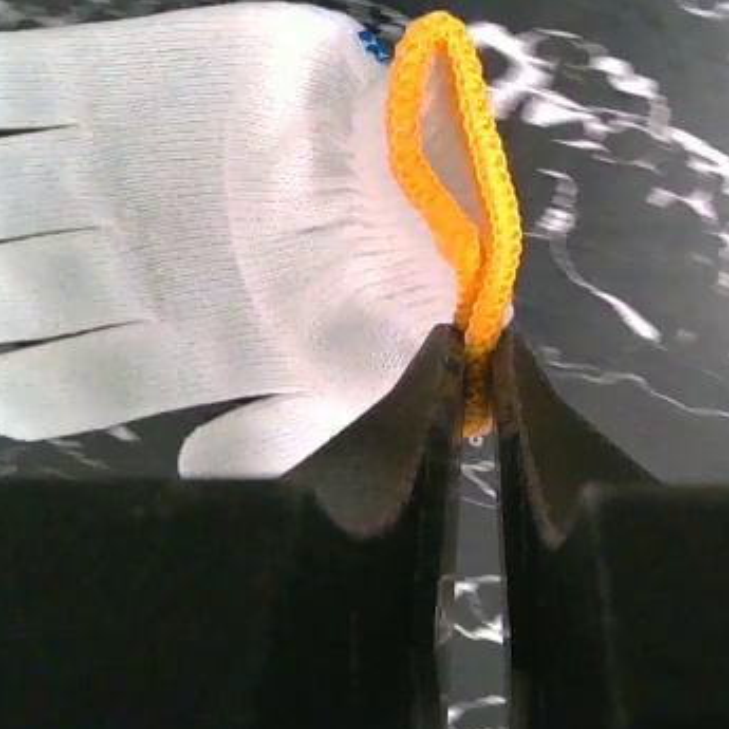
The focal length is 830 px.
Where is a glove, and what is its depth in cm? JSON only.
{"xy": [195, 233], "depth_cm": 21.0}
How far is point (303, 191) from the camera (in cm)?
19.7
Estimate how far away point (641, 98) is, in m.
0.190
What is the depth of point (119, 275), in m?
0.220
